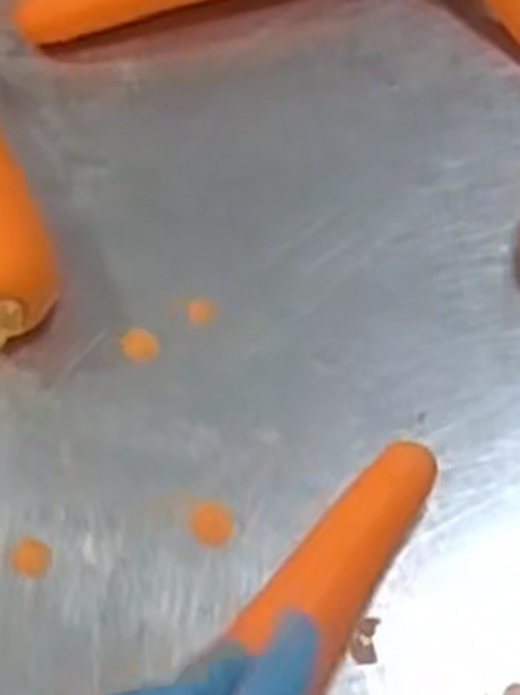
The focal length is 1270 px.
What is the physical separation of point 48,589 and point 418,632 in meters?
0.15

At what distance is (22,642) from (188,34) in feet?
1.02

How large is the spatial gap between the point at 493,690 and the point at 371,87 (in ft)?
0.96

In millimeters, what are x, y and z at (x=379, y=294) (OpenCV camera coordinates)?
(54, -24, 570)

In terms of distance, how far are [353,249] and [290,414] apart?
87 millimetres

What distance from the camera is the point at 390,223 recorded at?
1.920 ft

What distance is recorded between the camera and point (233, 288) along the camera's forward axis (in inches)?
22.67

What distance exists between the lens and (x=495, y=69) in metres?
0.61

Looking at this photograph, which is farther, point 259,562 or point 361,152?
point 361,152

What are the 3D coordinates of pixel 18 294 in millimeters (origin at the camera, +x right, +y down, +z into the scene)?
(-103, -23, 553)

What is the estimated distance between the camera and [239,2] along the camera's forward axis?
2.119ft

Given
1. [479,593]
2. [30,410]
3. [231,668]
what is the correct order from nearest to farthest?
[231,668]
[479,593]
[30,410]

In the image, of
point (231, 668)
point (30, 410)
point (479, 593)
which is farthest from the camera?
point (30, 410)

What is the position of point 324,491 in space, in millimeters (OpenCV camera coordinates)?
(27, 59, 524)

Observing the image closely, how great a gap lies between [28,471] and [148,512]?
0.181 ft

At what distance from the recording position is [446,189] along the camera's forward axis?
1.935 feet

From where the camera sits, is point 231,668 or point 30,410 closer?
point 231,668

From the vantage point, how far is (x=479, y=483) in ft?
1.72

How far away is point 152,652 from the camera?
1.647ft

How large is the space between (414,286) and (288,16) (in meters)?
0.17

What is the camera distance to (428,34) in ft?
2.05

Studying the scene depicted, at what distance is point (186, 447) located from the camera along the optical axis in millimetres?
540

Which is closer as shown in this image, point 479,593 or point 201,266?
point 479,593
